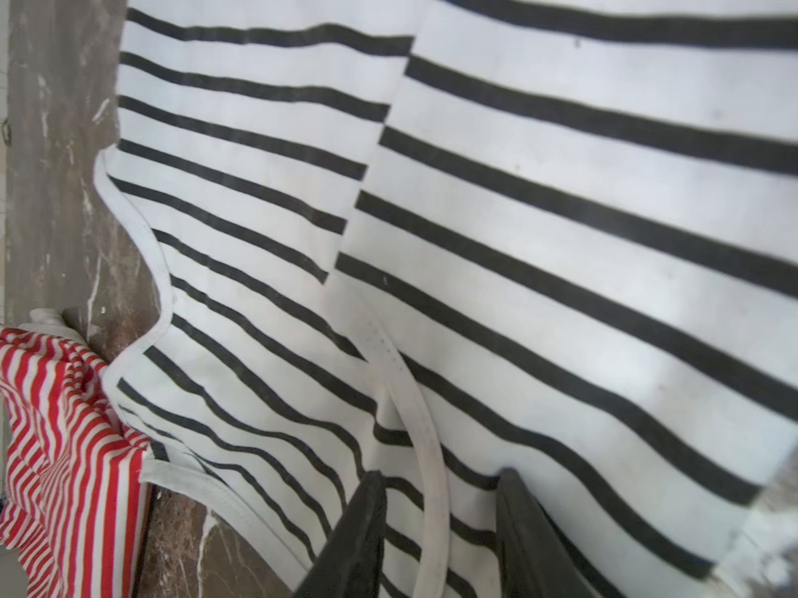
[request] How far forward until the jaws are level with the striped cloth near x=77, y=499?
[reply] Roughly 6.2 cm ahead of the tips.
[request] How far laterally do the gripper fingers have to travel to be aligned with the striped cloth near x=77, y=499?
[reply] It's 20.2 cm to the left.
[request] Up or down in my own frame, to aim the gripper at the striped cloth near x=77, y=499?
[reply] It's down in the gripper's frame.
